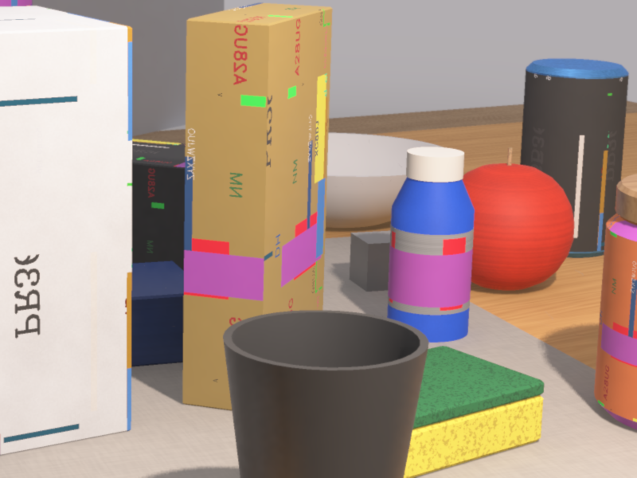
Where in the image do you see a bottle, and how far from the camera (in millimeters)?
(431,246), 842 millimeters

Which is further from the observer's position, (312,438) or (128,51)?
(128,51)

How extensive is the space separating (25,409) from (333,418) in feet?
0.605

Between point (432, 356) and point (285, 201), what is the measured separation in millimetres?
97

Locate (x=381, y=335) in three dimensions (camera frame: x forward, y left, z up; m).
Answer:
(0.601, -0.023, -0.036)

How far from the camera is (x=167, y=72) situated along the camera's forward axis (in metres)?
5.860

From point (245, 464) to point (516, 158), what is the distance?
863 millimetres

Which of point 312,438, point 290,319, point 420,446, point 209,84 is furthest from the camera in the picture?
point 209,84

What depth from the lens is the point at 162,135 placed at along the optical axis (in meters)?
5.762

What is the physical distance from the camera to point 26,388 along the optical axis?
26.69 inches

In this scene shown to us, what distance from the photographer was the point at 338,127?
19.875 feet

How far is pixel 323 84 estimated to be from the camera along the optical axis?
78.0 centimetres

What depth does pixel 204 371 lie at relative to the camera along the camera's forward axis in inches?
29.14

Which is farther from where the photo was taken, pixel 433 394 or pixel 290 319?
pixel 433 394

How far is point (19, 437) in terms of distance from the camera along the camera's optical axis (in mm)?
681

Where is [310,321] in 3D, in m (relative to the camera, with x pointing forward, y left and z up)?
(0.608, 0.003, -0.031)

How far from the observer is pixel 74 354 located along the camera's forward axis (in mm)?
687

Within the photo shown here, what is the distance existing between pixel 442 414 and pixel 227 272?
12.2 cm
